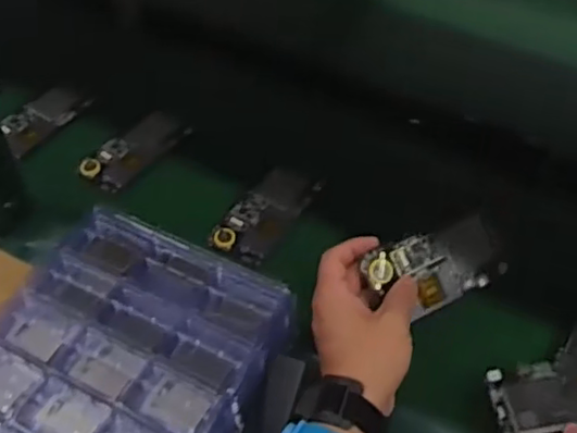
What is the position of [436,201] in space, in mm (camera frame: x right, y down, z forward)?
(191, -19, 934)

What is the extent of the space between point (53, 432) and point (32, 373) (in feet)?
0.18

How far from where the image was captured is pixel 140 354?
55.2 centimetres

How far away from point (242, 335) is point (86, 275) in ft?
0.48

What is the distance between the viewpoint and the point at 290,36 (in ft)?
3.15

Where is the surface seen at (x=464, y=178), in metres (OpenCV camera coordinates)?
(0.226, -0.048, 0.929)

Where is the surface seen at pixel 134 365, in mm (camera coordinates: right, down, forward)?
(-118, 114, 547)

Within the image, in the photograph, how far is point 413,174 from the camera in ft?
3.07

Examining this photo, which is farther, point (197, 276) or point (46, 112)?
point (46, 112)

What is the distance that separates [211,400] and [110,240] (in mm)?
180

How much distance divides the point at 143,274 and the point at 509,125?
55.1 cm

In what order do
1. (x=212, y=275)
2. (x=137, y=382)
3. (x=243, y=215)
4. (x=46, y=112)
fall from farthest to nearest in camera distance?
1. (x=46, y=112)
2. (x=243, y=215)
3. (x=212, y=275)
4. (x=137, y=382)

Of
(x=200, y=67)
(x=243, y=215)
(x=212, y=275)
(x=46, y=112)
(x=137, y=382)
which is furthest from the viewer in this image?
(x=200, y=67)

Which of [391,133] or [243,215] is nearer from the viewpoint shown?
[243,215]

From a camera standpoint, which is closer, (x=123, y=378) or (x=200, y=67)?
(x=123, y=378)

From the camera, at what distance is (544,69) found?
3.044 ft

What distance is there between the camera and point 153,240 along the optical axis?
61.9 cm

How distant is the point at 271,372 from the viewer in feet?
1.82

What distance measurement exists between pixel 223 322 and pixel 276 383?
0.07 meters

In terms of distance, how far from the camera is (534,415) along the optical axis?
0.53m

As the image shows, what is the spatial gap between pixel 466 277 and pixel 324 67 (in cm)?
44.2

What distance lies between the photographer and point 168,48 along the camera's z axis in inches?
35.19

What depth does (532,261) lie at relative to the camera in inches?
36.35
